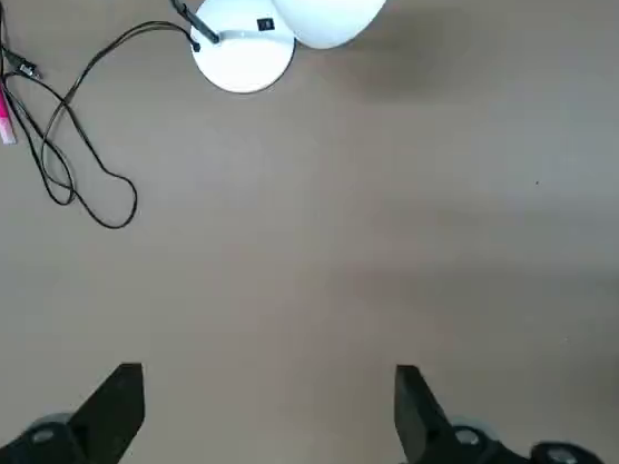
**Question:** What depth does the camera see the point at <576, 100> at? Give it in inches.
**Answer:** 22.4 inches

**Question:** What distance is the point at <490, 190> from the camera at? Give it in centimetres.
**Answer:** 58.8 centimetres

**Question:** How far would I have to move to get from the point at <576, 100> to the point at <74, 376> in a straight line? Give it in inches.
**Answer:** 32.0 inches

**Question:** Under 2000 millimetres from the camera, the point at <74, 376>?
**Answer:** Yep

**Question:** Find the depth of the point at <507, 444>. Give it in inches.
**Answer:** 24.8 inches

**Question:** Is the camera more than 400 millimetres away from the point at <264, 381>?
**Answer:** Yep

